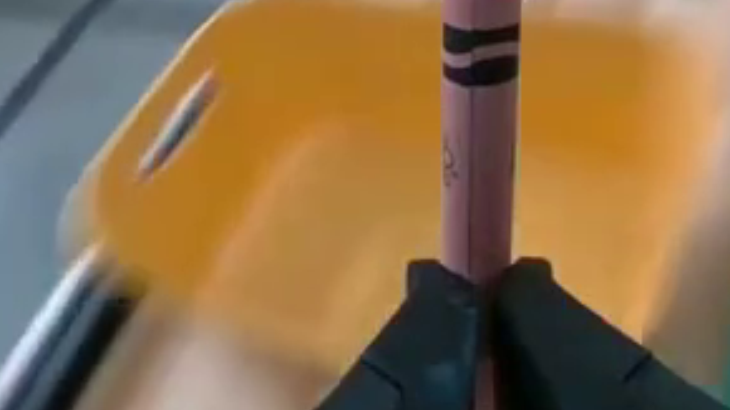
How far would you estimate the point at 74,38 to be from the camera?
2046mm

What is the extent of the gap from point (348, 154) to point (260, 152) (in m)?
0.040

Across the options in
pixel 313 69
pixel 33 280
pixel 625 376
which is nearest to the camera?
pixel 625 376

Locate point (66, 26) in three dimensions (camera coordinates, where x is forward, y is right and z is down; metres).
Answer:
(2.089, -0.757, -0.456)

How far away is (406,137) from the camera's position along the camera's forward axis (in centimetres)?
37.1

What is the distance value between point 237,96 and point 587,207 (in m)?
0.155

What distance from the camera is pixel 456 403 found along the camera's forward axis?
0.220 feet

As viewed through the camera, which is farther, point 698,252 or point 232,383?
point 232,383

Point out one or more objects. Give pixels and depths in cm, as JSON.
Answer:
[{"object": "pink crayon", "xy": [474, 56], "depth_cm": 8.9}]

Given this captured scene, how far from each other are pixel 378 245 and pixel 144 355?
4.22 inches

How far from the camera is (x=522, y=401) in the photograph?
81mm

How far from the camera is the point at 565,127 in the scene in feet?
1.072

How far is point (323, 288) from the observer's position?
1.112 ft

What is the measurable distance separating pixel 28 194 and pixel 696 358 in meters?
1.668

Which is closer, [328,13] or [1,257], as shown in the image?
[328,13]

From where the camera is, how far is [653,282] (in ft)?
0.730

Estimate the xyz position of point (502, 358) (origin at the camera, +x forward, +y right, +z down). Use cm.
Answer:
(8.7, 1.5, 1.6)

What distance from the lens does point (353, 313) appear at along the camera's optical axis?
0.328 meters
